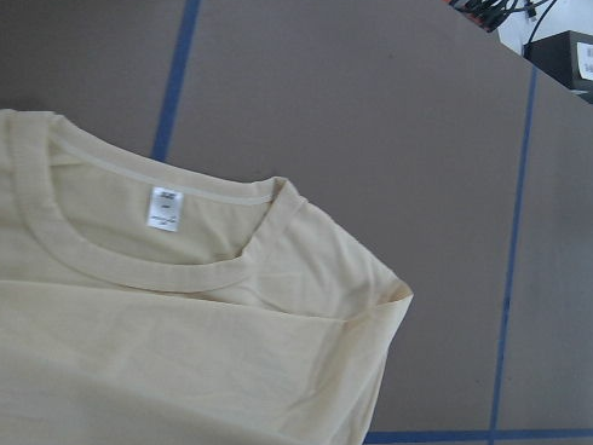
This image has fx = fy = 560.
Which object lies further away from the lens, the spot at pixel (370,5) or the spot at pixel (144,376)?
The spot at pixel (370,5).
The spot at pixel (61,377) is how far from the spot at pixel (144,376)?
6.0 cm.
Which one is less deep in the scene, the spot at pixel (81,201) or the spot at pixel (442,288)?
The spot at pixel (81,201).
Is the spot at pixel (171,240) nearer than 30 cm to the camera or not?
No.
I'd like the distance from the camera to the spot at pixel (519,213).
61.9 cm.
